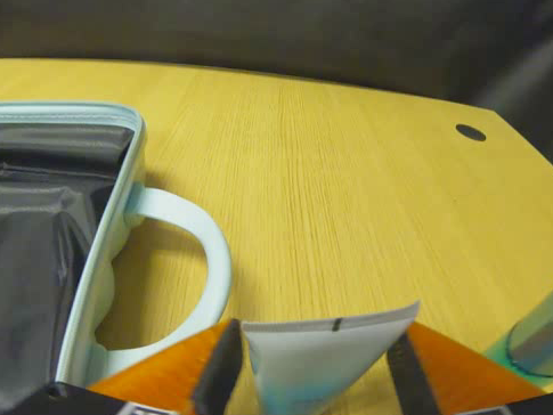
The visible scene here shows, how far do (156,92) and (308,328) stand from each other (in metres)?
0.446

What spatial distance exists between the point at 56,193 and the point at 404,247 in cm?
29.1

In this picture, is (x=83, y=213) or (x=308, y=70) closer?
(x=83, y=213)

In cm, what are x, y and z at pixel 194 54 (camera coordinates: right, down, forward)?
(-14.5, -28.5, 55.0)

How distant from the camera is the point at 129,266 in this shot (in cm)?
24.7

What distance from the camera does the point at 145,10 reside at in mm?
478

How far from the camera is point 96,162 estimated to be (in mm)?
276

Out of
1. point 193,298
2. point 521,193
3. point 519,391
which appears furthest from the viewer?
point 521,193

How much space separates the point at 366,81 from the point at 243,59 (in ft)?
0.723

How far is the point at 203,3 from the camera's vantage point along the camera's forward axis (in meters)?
0.476

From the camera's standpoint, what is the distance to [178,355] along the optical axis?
0.374ft

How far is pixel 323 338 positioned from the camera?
103mm

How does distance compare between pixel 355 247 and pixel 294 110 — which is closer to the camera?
pixel 355 247

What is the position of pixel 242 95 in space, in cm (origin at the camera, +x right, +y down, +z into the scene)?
(-5.0, -17.4, 48.0)

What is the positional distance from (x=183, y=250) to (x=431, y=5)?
21.73 inches

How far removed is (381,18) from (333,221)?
42.1cm

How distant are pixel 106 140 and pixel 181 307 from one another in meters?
0.158

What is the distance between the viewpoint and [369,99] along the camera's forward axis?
0.543 m

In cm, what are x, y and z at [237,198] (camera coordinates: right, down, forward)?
(-3.3, -0.8, 30.7)

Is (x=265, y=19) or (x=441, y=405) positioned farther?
(x=265, y=19)

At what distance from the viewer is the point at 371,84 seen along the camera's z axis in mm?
596

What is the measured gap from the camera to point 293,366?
11.0cm

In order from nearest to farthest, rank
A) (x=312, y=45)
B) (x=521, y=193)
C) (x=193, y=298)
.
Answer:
(x=193, y=298) < (x=521, y=193) < (x=312, y=45)
